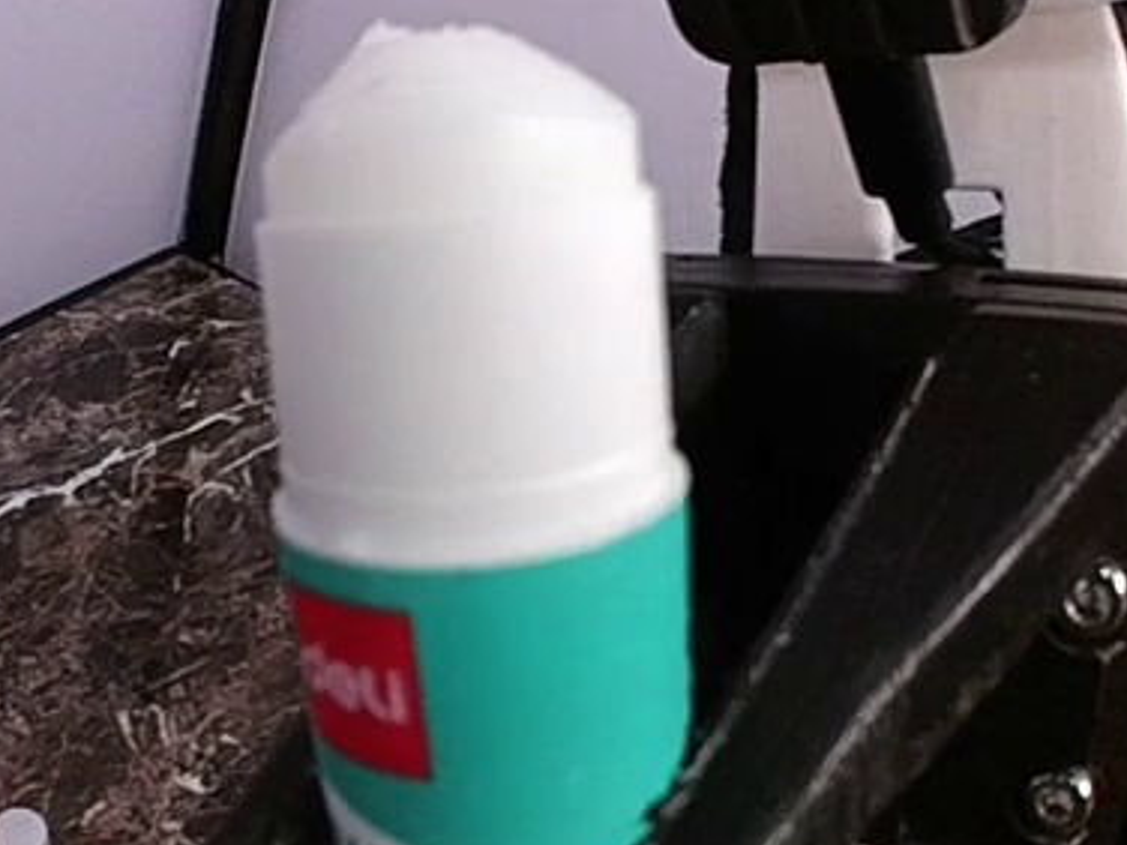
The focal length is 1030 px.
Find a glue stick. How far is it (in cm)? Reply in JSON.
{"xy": [484, 471], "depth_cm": 4.8}
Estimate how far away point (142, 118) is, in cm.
72.9
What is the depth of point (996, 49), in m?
0.096
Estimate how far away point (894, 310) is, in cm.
9.6
